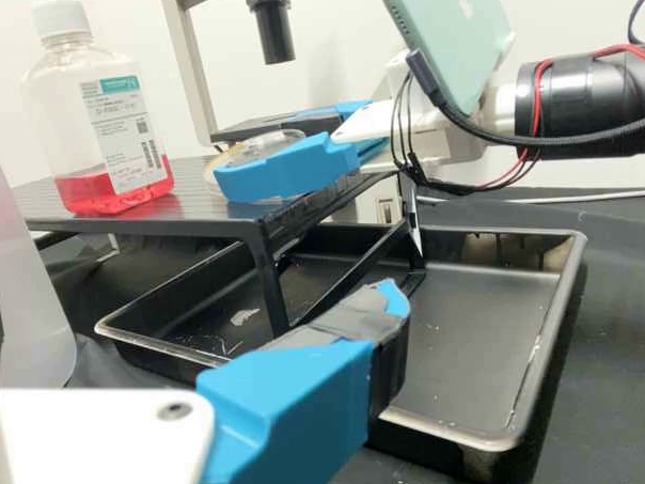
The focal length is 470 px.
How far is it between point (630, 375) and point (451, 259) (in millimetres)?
220

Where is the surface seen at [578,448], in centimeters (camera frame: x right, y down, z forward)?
(14.9, 12.0, 28.4)

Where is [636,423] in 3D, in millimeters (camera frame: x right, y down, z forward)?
(189, 109, 292)

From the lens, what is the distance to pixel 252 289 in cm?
57.7

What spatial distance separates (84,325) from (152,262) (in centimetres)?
18.5

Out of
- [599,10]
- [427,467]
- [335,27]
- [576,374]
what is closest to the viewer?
[427,467]

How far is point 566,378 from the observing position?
0.338 metres

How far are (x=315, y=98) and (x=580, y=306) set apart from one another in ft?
2.084

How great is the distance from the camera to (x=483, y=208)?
67.9cm

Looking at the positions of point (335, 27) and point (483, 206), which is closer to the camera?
point (483, 206)

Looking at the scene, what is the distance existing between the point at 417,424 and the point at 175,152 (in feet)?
3.341

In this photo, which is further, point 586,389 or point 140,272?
point 140,272

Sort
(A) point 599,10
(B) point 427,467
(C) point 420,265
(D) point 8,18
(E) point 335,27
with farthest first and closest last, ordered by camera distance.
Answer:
1. (D) point 8,18
2. (E) point 335,27
3. (A) point 599,10
4. (C) point 420,265
5. (B) point 427,467

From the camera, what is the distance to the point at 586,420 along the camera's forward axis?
301 millimetres

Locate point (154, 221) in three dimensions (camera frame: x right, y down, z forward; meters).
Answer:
(-0.122, -0.015, 0.346)

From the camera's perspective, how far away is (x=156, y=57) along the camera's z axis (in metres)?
1.059

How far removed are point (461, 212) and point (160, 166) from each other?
0.433 metres

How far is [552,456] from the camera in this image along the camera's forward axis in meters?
0.282

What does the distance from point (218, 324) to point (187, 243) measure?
333 mm

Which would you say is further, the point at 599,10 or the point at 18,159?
the point at 18,159

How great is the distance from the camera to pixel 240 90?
983 mm

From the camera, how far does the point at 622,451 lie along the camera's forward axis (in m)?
0.276

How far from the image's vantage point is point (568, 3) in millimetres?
675
